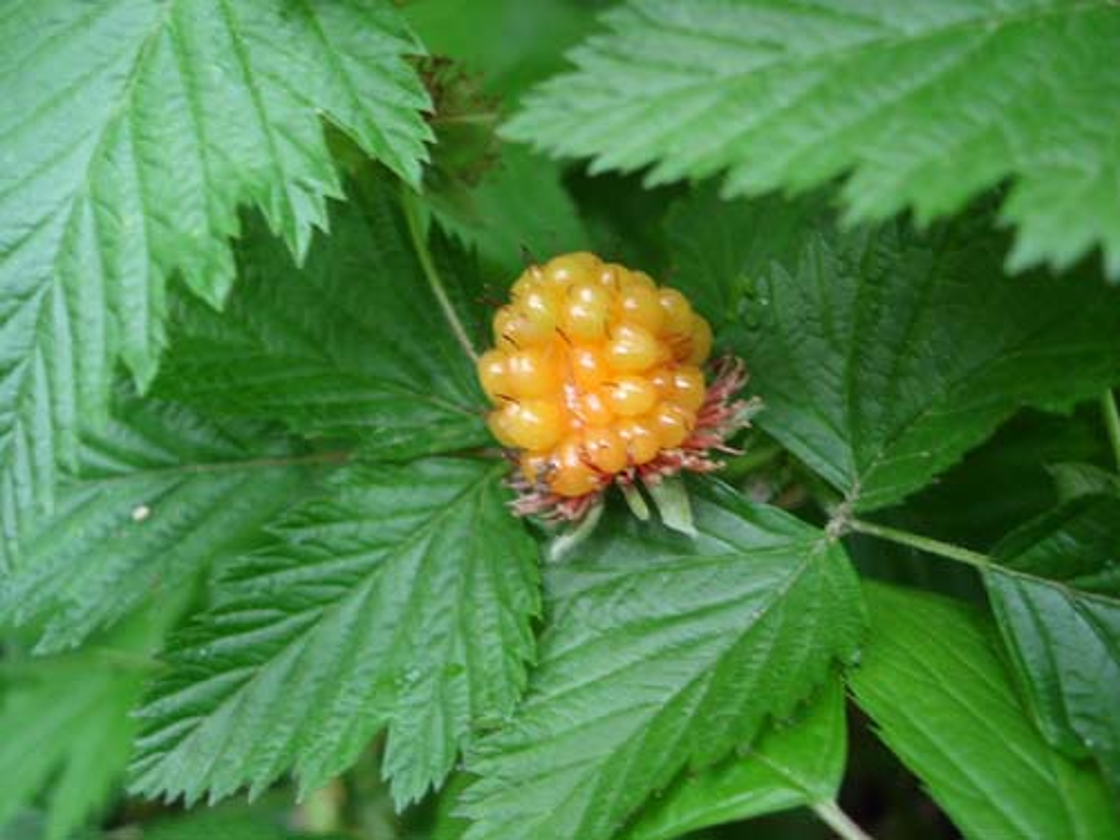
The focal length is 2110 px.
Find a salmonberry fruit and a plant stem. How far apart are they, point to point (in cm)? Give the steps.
Salmonberry fruit: pixel (601, 384), depth ≈ 16.4 cm
Plant stem: pixel (431, 269), depth ≈ 18.5 cm
Difference across the image ≈ 1.8 cm
Depth difference = 18.5 − 16.4 = 2.1 cm
Distance = √(difference across the image² + depth difference²) = √(1.8² + 2.1²) = 2.8 cm
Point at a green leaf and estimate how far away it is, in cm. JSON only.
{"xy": [355, 639], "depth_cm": 17.5}
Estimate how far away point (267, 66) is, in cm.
17.1
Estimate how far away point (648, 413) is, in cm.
16.5
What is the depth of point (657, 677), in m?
0.167
